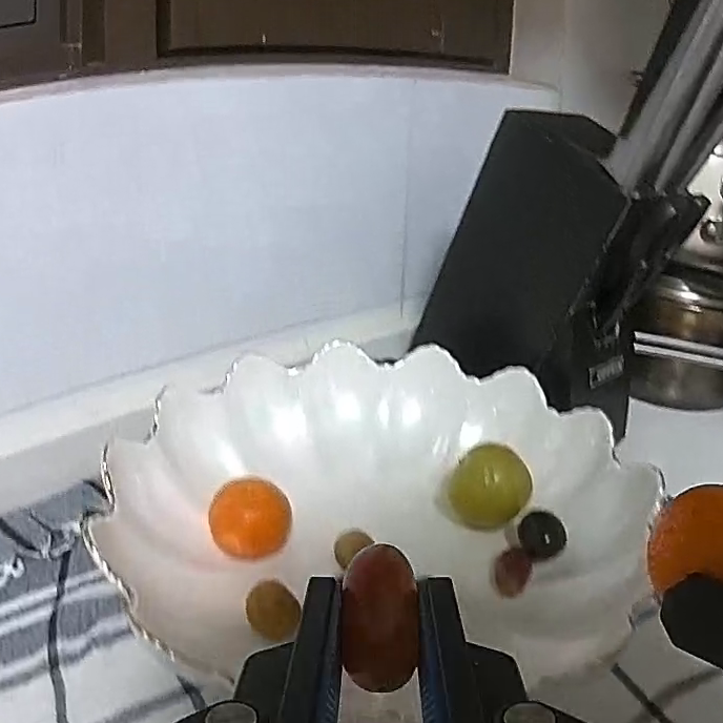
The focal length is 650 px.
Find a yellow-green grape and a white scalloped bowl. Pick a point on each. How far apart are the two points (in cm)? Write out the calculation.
Yellow-green grape: pixel (488, 488), depth ≈ 35.0 cm
White scalloped bowl: pixel (359, 440), depth ≈ 41.6 cm
Gap across the image ≈ 7.6 cm
Depth gap = 41.6 - 35.0 = 6.6 cm
Distance = sqrt(gap across the image^2 + depth gap^2) = sqrt(7.6^2 + 6.6^2) = 10.1 cm
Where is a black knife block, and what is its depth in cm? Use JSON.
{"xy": [545, 260], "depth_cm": 37.7}
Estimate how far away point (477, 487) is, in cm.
35.1
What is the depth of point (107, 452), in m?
0.304
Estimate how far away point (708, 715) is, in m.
0.264
